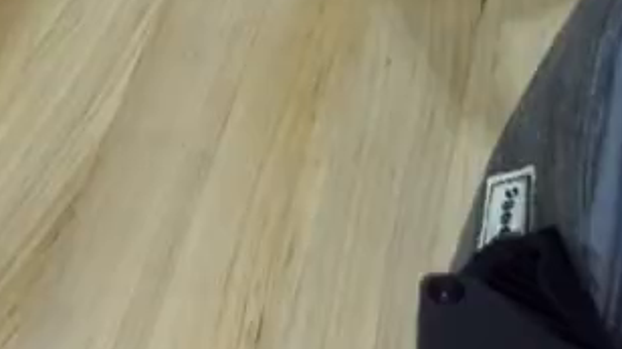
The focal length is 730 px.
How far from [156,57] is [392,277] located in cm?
14.0

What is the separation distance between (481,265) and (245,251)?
0.146m

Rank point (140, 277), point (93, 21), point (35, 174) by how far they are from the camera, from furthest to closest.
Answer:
point (93, 21), point (35, 174), point (140, 277)

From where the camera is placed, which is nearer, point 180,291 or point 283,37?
point 180,291

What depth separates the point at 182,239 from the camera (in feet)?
0.918

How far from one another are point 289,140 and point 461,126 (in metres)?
0.068

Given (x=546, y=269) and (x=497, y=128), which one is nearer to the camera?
(x=546, y=269)

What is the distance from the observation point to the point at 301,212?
27.8 centimetres

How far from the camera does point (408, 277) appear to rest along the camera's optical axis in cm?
26.1

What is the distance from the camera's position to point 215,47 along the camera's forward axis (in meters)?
0.319

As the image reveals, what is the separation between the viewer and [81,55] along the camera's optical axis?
0.326 meters

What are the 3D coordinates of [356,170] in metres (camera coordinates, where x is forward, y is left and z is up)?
(0.283, -0.018, 0.002)

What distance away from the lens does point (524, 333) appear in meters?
0.119

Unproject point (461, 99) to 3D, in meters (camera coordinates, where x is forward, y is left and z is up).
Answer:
(0.292, -0.061, 0.030)

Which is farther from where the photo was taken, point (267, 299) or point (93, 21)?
point (93, 21)

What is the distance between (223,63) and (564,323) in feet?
0.727

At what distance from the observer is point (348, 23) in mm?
317

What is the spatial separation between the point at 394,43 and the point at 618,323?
0.203m

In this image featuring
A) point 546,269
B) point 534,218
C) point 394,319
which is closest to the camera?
point 546,269

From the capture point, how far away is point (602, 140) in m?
0.138

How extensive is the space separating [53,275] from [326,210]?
3.98 inches

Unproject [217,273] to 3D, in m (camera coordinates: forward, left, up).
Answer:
(0.272, 0.033, -0.036)

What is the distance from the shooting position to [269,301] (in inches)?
10.39
